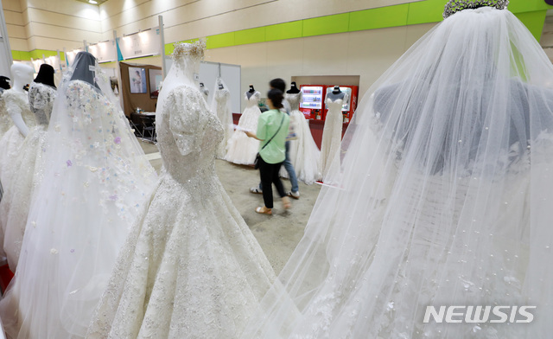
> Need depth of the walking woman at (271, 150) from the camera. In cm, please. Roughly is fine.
approx. 375 cm
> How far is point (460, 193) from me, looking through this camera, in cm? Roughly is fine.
approx. 146 cm
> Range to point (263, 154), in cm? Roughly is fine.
approx. 377 cm
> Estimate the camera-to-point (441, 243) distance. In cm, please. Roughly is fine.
approx. 147 cm
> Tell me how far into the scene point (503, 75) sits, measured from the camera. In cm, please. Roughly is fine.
approx. 145 cm
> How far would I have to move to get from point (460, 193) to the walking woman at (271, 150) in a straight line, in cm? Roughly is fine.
approx. 250 cm
